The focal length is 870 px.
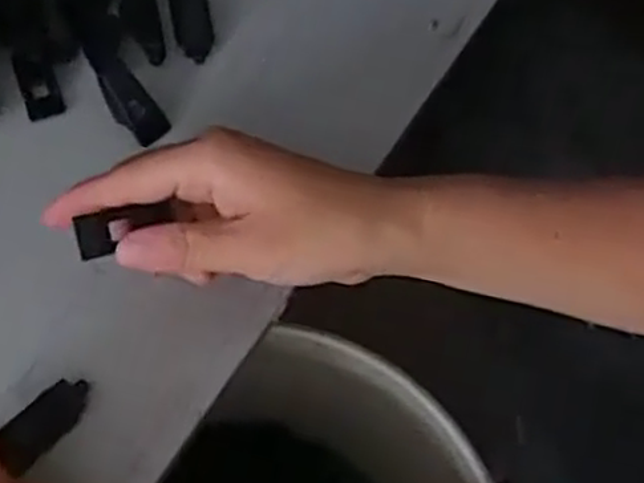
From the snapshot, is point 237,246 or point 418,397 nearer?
point 237,246

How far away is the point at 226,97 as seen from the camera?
429 millimetres

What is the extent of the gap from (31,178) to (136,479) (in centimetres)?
14.9

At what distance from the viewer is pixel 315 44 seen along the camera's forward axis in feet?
1.478

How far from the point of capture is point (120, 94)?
0.401 meters

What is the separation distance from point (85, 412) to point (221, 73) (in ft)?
0.594

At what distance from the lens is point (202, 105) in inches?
16.63

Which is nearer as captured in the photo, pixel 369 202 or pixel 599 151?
pixel 369 202

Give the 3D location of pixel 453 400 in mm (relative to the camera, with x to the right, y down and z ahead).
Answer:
(82, 102, 573)

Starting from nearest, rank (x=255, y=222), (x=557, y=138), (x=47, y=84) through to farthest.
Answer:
(x=255, y=222) → (x=47, y=84) → (x=557, y=138)

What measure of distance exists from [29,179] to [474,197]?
0.199 m

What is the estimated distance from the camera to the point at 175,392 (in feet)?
1.188

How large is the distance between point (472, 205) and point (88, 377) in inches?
6.78

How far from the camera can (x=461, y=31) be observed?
0.471m

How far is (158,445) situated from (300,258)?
9.9 centimetres

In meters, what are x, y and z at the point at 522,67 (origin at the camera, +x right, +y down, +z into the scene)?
(0.117, -0.104, 0.546)

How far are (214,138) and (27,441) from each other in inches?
5.71

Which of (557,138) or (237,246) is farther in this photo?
(557,138)

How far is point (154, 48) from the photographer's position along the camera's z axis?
0.425m

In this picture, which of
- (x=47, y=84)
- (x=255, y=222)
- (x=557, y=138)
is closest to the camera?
(x=255, y=222)

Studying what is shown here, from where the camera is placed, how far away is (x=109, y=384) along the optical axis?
359mm

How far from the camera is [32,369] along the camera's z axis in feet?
1.172

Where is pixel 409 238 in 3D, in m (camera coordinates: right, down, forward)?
(0.033, -0.001, 0.347)
